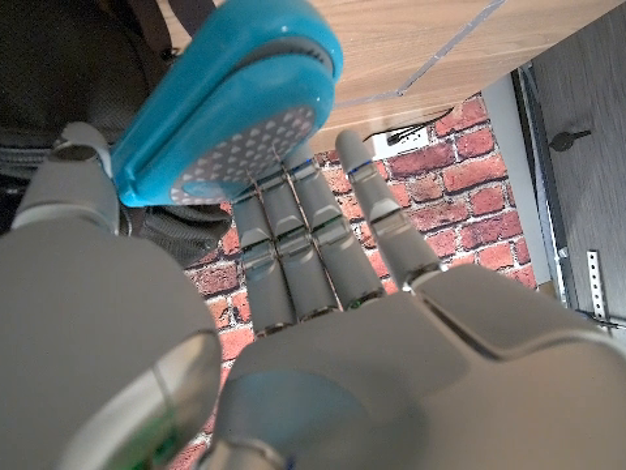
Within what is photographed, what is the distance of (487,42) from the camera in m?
0.392

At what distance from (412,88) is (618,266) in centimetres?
167.4

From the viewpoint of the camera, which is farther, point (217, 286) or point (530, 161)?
point (530, 161)

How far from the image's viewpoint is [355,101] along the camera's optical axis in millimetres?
450

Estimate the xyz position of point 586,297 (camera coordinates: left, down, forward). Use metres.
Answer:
(-1.407, 0.301, 1.677)

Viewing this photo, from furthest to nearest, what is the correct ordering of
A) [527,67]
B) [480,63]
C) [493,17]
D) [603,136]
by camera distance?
1. [527,67]
2. [603,136]
3. [480,63]
4. [493,17]

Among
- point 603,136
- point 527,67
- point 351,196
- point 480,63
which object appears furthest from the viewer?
point 527,67

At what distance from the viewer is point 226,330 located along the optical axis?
2.056 feet

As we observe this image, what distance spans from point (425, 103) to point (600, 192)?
1478 mm

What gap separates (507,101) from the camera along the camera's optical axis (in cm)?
178.8

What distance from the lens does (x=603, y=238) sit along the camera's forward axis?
61.12 inches

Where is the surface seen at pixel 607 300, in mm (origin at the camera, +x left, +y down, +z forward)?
(-1424, 301, 1588)

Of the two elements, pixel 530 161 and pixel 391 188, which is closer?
pixel 391 188

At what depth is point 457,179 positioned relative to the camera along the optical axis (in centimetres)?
79.1

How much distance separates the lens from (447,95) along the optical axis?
22.30 inches

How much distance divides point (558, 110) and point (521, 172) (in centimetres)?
30.7

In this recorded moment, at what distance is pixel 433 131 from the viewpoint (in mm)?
781

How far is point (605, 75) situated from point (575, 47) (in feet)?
0.603

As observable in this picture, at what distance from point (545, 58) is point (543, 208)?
2.293ft

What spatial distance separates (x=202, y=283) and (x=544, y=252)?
1.908 meters

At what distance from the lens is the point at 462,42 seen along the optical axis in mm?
371

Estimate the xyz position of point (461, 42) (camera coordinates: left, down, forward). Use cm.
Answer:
(-17.1, -20.8, 36.9)
